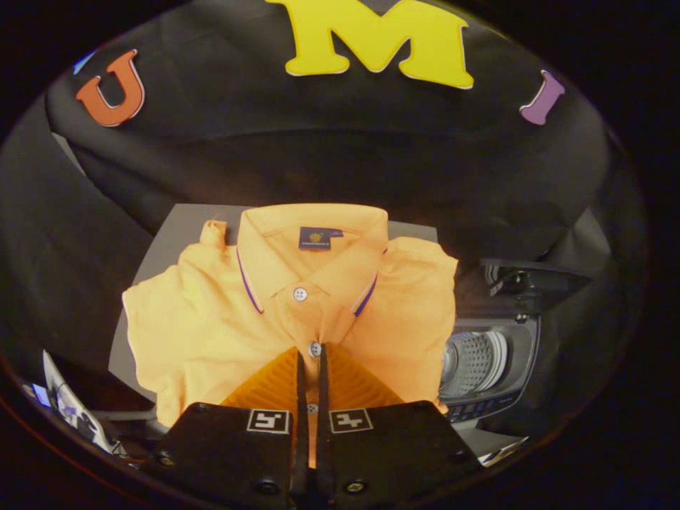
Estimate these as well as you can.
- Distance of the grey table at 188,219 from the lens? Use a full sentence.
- In camera coordinates, the grey table at 188,219 has a depth of 0.236 m.
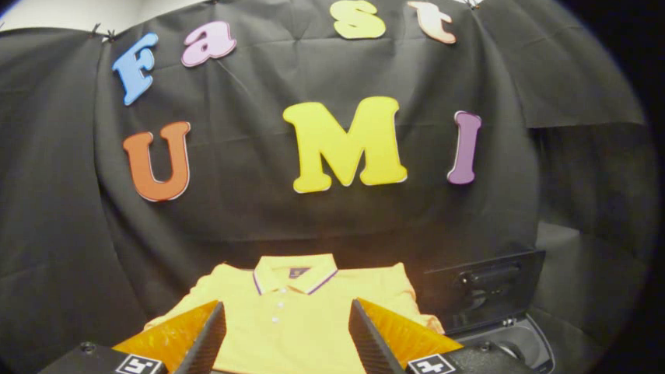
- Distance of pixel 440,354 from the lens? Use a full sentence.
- In camera coordinates, pixel 440,354 has a depth of 0.068 m.
